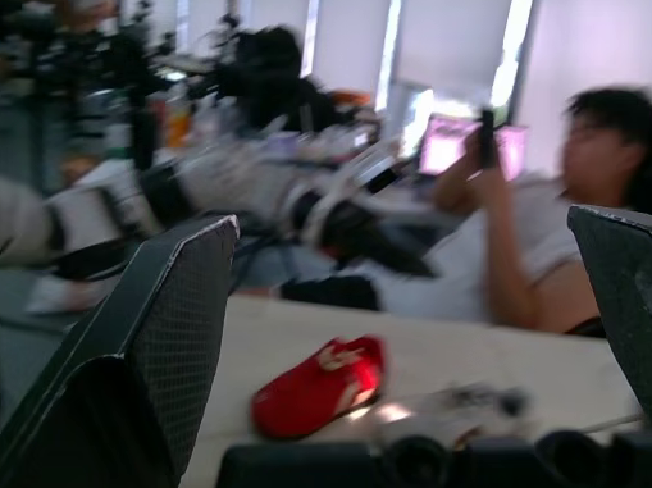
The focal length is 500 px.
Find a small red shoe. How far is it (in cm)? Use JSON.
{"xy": [340, 381], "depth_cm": 50.2}
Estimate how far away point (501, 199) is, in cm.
92.5
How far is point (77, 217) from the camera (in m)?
0.414
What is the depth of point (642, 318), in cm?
7.5
